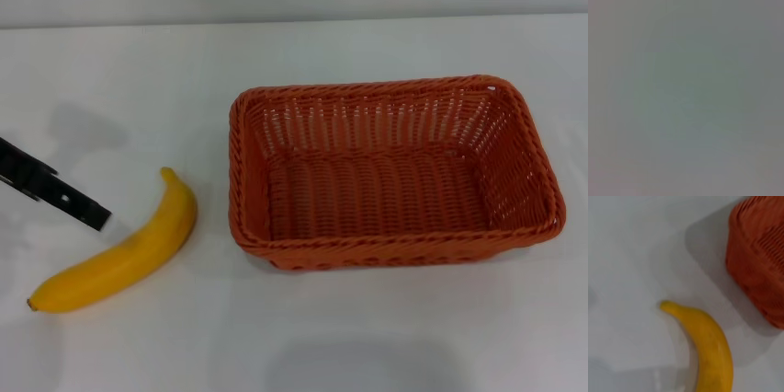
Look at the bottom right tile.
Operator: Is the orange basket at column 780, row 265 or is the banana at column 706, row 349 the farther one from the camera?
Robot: The orange basket is more distant.
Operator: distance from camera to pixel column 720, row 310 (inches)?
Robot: Roughly 13.5 inches.
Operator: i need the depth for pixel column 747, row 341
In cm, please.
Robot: About 34.3 centimetres.
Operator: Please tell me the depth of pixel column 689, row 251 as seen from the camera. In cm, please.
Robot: It's about 35.2 centimetres away.
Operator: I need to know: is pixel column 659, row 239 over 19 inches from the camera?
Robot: nope
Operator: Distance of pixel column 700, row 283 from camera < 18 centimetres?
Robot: nope
